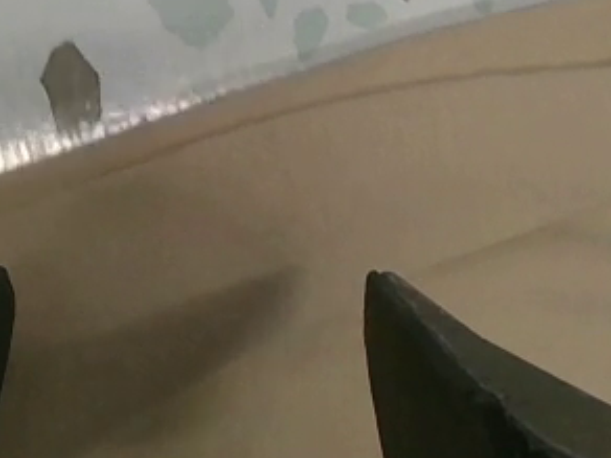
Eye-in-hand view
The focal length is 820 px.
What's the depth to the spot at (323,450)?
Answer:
20.4 centimetres.
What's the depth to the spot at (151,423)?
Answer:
18.1 centimetres.
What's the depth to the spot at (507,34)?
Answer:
21.8 centimetres.
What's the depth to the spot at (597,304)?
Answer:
24.3 centimetres.
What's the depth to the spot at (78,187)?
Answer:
16.6 centimetres.
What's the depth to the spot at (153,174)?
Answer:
17.3 centimetres.
